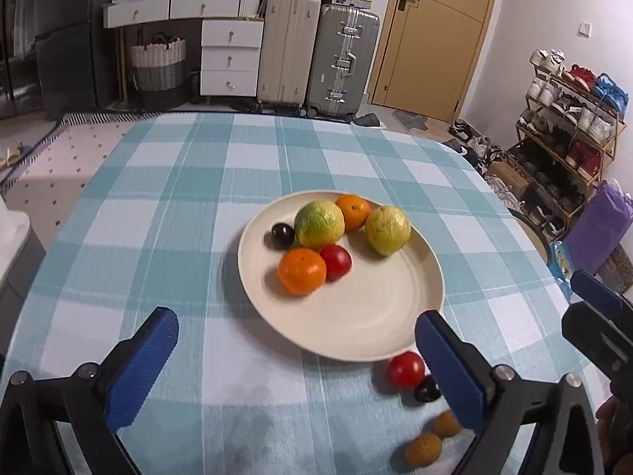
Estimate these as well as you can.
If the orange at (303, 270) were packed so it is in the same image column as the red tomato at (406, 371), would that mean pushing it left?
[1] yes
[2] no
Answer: 2
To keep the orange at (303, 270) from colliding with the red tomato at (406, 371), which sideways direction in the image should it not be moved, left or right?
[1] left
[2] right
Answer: 2
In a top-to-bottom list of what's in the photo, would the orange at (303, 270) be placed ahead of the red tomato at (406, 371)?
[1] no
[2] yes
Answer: 2
